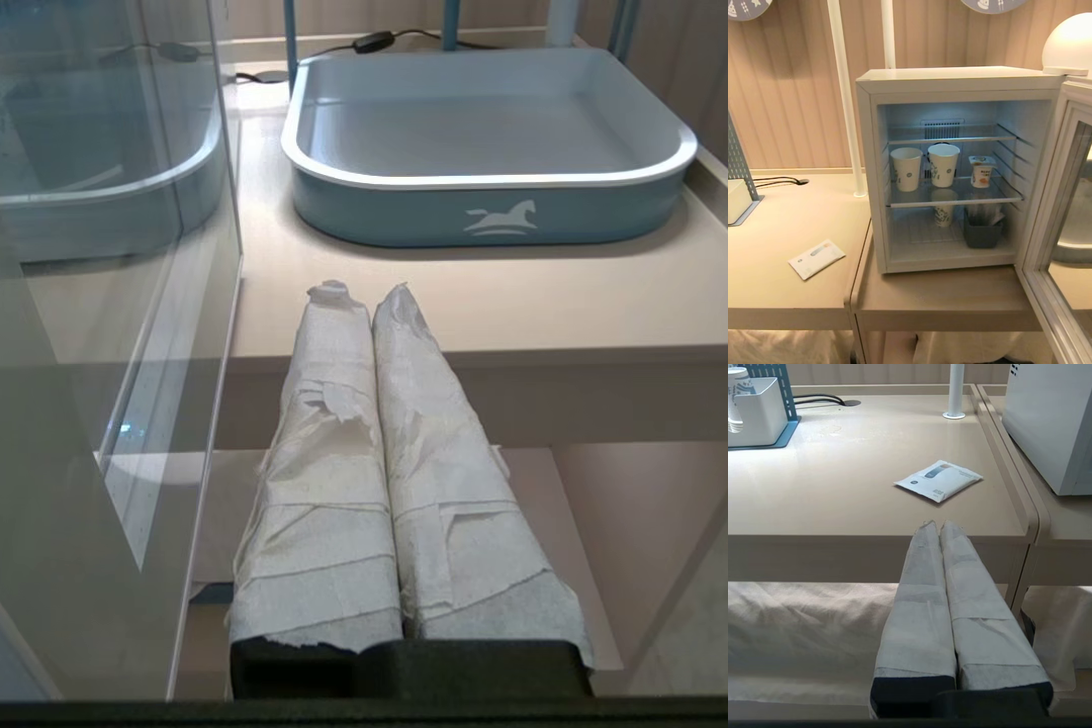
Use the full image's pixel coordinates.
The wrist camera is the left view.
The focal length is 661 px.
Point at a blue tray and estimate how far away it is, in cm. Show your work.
Location: (492, 206)
Endpoints: (286, 152), (696, 142)
Span in the image = sqrt((696 - 286)^2 + (152 - 142)^2) = 410 px
True span: about 33.4 cm
Distance = focal length * true span / span in the image = 661 * 33.4 / 410 = 53.8 cm
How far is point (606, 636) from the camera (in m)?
0.777
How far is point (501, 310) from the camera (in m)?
0.470
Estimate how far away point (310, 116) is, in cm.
70.4
